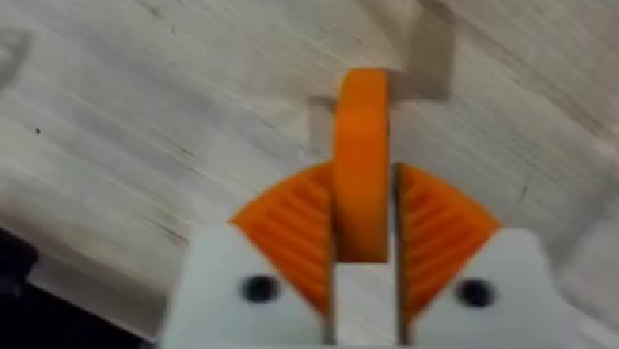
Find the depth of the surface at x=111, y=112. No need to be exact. approx. 27 centimeters
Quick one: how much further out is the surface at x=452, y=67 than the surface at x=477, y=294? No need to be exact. approx. 8 centimeters
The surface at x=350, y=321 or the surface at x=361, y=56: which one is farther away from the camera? the surface at x=350, y=321
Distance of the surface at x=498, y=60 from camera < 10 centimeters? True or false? false
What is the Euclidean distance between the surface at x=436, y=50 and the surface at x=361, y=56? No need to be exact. approx. 3 centimeters
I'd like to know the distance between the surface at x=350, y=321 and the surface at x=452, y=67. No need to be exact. approx. 18 centimeters
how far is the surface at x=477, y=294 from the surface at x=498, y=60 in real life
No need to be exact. approx. 12 centimeters
